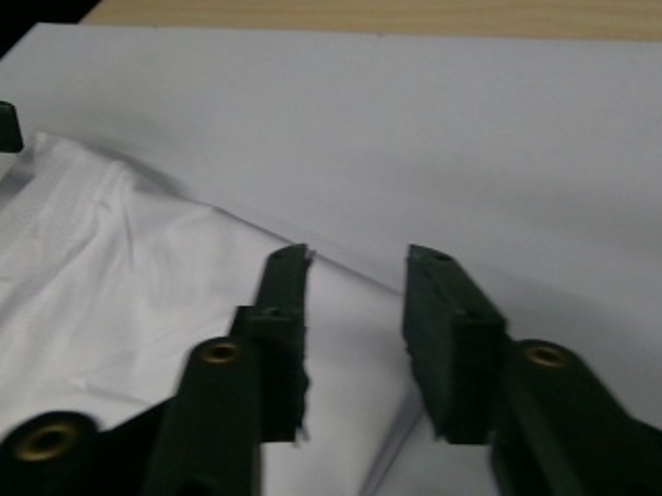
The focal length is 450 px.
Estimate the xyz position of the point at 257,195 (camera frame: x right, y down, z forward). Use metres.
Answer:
(-0.032, -0.023, 0.197)

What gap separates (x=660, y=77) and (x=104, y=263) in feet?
0.756

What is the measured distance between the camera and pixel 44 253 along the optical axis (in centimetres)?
19.7

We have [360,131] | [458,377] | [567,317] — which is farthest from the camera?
[360,131]

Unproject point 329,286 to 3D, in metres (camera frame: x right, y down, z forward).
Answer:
(0.000, 0.013, 0.157)

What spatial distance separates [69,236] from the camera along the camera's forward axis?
7.75 inches

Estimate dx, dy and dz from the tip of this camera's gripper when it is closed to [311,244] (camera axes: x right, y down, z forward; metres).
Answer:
(-0.012, -0.008, 0.058)

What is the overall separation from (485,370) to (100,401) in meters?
0.149

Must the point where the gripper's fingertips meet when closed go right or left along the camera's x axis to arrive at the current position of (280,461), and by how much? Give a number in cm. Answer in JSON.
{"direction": "left", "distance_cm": 1.9}

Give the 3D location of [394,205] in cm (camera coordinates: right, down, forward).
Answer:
(2.3, -1.6, 16.8)

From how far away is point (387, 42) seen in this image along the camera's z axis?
0.748 feet

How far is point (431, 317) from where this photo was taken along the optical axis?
81mm

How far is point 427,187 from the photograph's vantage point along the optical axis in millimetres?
169

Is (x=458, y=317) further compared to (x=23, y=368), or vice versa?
(x=23, y=368)

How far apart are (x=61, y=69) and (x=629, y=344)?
426 mm

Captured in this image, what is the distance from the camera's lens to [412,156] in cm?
18.0

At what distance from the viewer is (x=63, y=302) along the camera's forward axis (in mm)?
196

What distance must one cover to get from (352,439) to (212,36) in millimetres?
275

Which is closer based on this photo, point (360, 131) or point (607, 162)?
point (607, 162)

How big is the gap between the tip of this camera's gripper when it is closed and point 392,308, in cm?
3.8

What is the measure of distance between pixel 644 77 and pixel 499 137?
53mm

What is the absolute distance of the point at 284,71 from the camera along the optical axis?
0.806 feet

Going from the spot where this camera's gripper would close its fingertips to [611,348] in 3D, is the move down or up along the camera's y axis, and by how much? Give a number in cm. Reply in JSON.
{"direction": "down", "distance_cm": 2.0}

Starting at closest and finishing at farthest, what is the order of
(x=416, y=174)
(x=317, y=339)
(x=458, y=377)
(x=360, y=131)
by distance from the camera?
1. (x=458, y=377)
2. (x=317, y=339)
3. (x=416, y=174)
4. (x=360, y=131)

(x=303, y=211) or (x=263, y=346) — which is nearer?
(x=263, y=346)

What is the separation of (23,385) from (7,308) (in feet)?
0.120

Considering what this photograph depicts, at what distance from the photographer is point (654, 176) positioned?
142mm
